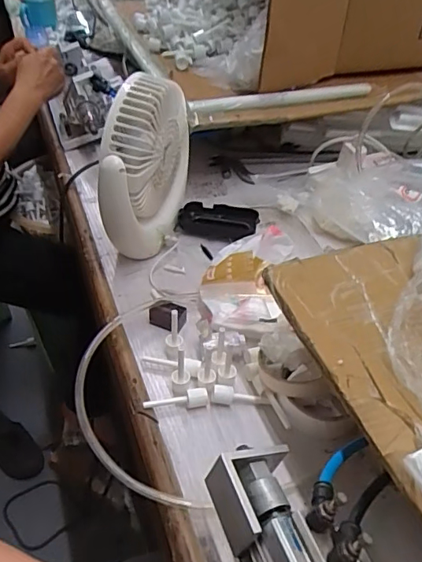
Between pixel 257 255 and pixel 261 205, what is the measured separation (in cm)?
17.3

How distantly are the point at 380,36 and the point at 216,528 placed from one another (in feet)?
2.583

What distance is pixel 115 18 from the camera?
3.441 feet

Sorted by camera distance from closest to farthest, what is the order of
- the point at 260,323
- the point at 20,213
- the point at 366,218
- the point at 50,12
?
the point at 260,323
the point at 366,218
the point at 20,213
the point at 50,12

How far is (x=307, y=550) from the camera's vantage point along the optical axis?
0.317 metres

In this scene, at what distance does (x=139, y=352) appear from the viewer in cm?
56.0

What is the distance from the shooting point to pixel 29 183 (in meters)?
1.073

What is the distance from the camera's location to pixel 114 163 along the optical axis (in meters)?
0.542

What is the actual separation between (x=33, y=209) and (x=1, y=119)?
0.258 m

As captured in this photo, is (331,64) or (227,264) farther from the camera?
(331,64)

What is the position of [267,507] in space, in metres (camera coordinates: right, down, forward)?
(0.040, 0.161, 0.352)

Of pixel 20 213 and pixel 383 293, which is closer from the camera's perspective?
pixel 383 293

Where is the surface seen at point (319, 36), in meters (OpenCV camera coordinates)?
(0.167, -0.377, 0.794)

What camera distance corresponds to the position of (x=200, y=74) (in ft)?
2.732

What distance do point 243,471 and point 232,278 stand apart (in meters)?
0.265

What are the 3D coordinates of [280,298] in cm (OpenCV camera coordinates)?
(6.1, 1.6, 44.0)

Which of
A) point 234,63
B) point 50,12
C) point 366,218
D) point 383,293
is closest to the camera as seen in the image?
point 383,293

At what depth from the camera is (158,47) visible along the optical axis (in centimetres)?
90.4

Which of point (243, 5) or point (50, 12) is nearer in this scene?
point (243, 5)

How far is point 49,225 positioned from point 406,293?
77.9cm

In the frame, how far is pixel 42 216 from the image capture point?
105.7 cm

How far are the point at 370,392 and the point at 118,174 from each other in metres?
0.351

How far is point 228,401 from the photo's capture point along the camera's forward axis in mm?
505
